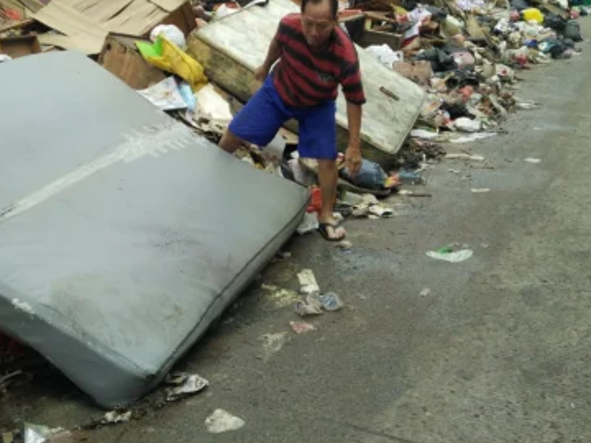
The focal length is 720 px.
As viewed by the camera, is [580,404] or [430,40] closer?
[580,404]

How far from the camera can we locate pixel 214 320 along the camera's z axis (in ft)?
10.4

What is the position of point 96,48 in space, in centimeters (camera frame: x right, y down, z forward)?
(-170, -147, 599)

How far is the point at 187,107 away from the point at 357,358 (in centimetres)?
297

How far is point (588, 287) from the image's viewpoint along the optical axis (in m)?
3.69

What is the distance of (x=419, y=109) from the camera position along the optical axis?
21.4 feet

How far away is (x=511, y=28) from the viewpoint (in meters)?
14.3

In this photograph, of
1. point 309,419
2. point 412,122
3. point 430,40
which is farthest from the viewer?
point 430,40

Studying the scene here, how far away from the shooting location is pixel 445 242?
438 centimetres

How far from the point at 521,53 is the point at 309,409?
10.9m

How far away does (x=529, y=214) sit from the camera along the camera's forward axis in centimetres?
483

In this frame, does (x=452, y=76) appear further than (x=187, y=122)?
Yes

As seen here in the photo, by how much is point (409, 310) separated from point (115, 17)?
4351 mm

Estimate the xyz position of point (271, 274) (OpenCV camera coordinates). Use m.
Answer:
(-0.13, 0.28, 3.89)

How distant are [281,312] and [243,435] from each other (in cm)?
96

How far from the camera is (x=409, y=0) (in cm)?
1363

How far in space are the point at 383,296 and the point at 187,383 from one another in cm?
120

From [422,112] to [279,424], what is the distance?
5.06 meters

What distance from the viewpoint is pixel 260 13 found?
6.46 m

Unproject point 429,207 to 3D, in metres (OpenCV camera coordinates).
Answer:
(0.93, -0.10, 5.05)

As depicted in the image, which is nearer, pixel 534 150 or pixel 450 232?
pixel 450 232

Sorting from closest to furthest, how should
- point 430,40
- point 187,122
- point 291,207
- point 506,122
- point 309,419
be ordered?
point 309,419 < point 291,207 < point 187,122 < point 506,122 < point 430,40

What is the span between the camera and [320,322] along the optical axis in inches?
133
